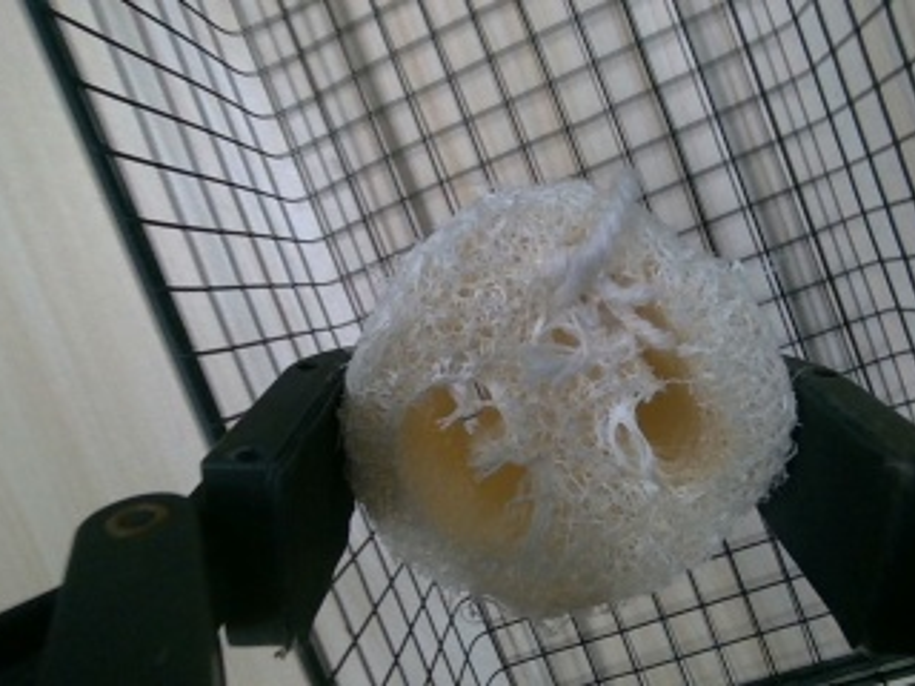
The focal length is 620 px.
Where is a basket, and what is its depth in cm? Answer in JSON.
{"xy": [836, 132], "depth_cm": 16.2}
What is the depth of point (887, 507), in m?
0.07
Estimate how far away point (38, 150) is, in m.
0.20
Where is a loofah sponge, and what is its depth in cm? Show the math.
Location: (567, 407)
Edges: (413, 565), (698, 252)
Span in pixels = sqrt((698 - 413)^2 + (565 - 252)^2) = 423 px
True span: about 4.9 cm
Distance = focal length * true span / span in pixels = 620 * 4.9 / 423 = 7.2 cm
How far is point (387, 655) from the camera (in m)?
0.20
